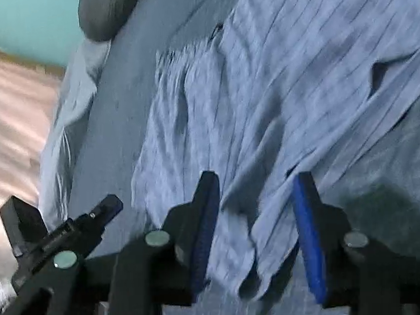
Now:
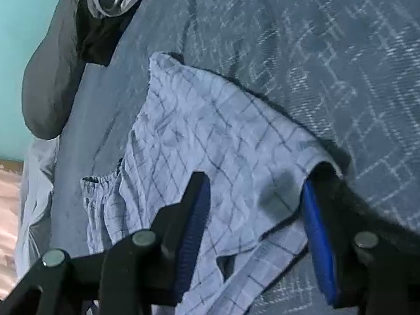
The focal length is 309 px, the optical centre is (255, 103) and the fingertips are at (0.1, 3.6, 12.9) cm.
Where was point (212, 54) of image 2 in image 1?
out of view
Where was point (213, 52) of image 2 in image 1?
out of view
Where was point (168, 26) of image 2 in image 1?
out of view
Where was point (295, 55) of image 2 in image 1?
out of view
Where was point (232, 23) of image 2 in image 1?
out of view
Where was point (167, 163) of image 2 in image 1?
[294, 8]
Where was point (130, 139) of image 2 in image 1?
out of view
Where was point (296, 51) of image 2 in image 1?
out of view
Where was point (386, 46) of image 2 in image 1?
out of view
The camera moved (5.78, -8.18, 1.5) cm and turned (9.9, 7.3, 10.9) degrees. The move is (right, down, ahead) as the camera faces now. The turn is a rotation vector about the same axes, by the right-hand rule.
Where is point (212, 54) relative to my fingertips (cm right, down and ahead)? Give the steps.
Same point in image 1: out of view, so can't triangulate
Depth by eye ≈ 23.2 cm
Right of the camera = (x - centre x) · depth / focal length = (212 - 255) · 23.2 / 309 = -3.2 cm
Down from the camera = (y - centre y) · depth / focal length = (54 - 103) · 23.2 / 309 = -3.7 cm
Offset = (right, down, depth) - fingertips = (-3.2, -3.7, 23.2) - (0.1, 3.6, 12.9) = (-3.3, -7.3, 10.3) cm
Would closing now pinch that exact spot? no
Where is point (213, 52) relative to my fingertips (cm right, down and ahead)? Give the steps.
Same point in image 1: out of view, so can't triangulate
Depth by eye ≈ 23.1 cm
Right of the camera = (x - centre x) · depth / focal length = (213 - 255) · 23.1 / 309 = -3.1 cm
Down from the camera = (y - centre y) · depth / focal length = (52 - 103) · 23.1 / 309 = -3.8 cm
Offset = (right, down, depth) - fingertips = (-3.1, -3.8, 23.1) - (0.1, 3.6, 12.9) = (-3.2, -7.4, 10.2) cm
Would closing now pinch that exact spot? no
